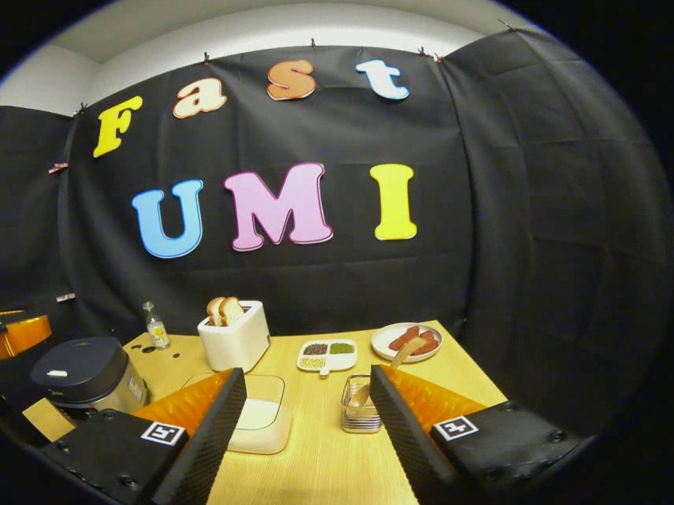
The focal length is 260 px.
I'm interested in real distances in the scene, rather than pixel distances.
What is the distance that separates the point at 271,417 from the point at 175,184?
0.90 m

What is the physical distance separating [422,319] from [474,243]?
1.401 ft

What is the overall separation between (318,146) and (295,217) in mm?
316

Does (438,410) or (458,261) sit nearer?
(438,410)

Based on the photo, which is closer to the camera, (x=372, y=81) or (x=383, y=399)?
(x=383, y=399)

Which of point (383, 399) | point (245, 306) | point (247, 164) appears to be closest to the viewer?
point (383, 399)

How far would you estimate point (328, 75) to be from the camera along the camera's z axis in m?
0.85

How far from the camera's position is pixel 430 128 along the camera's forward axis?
940 millimetres

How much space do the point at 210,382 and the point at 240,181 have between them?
32.51 inches

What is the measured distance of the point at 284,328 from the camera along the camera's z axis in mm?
875

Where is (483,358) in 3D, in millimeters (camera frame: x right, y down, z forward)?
(650, 500, 872)

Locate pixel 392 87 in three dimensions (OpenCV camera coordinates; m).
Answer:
(0.295, -0.880, 0.935)

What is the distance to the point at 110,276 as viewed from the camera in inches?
28.72

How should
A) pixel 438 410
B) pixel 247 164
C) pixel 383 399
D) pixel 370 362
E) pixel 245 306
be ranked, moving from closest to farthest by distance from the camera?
pixel 438 410 → pixel 383 399 → pixel 370 362 → pixel 245 306 → pixel 247 164

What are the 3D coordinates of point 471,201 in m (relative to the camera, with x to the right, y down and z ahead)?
(0.590, -0.250, 0.971)

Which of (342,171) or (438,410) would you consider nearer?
(438,410)

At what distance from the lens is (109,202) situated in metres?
0.71

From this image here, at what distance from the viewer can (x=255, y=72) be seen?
751mm

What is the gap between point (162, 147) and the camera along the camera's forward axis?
29.13 inches

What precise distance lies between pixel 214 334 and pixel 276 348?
235 mm

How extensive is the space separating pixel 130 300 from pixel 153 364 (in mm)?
392

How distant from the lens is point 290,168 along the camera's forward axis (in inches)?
32.74

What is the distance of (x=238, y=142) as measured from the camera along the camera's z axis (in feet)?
2.58
